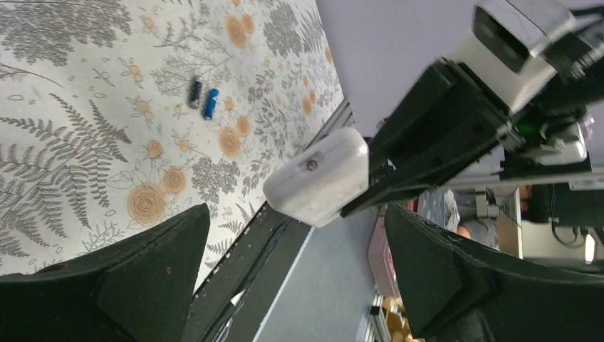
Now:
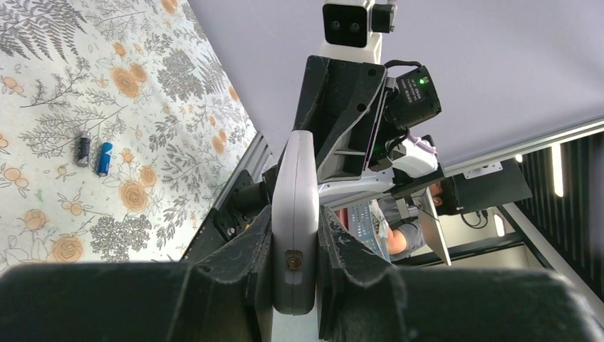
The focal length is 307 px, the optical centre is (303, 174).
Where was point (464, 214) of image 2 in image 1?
[555, 227]
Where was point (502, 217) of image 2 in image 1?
[597, 240]
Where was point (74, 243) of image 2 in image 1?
[179, 176]
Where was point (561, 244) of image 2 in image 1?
out of view
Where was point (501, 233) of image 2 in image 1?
[589, 257]
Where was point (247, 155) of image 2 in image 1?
[331, 120]
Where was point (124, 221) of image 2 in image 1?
[219, 164]
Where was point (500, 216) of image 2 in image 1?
[594, 238]
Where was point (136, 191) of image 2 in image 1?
[231, 138]
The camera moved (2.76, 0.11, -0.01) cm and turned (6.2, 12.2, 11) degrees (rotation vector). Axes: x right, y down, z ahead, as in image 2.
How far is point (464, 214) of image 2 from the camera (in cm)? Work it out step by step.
Match in image 1: (555, 227)
Lens distortion: small
Without the rotation = (555, 227) rotated by (-6.2, -12.2, -11) degrees = (471, 214)
Shift in x = 471 - 464 = 7 px, too small to triangulate
Depth by eye ≈ 99.5 cm
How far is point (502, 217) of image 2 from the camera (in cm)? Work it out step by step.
Match in image 1: (597, 240)
Lens distortion: small
Without the rotation = (597, 240) rotated by (-6.2, -12.2, -11) degrees = (504, 218)
Shift in x = 504 - 502 = 2 px, too small to triangulate
Depth by eye ≈ 434.9 cm
